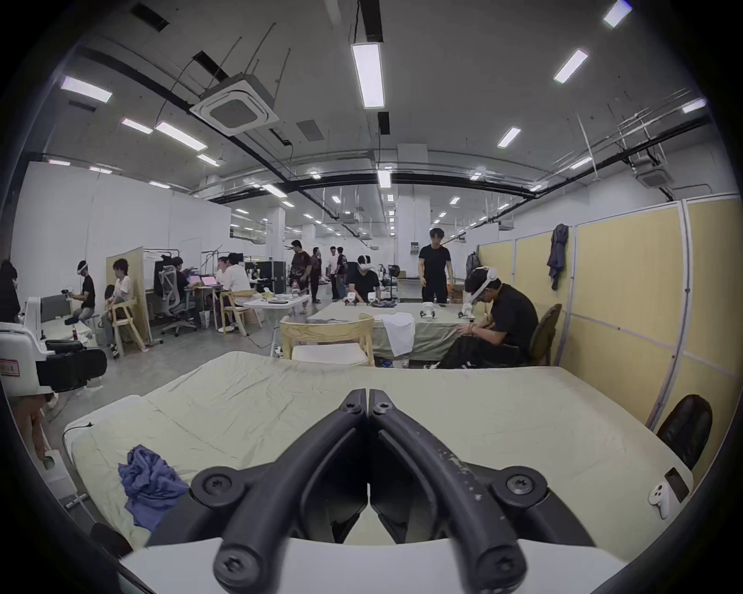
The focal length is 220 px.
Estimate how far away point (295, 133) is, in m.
5.25
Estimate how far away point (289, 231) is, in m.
8.42
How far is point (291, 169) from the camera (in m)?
6.32
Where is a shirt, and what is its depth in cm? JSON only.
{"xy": [434, 258], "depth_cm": 314.6}
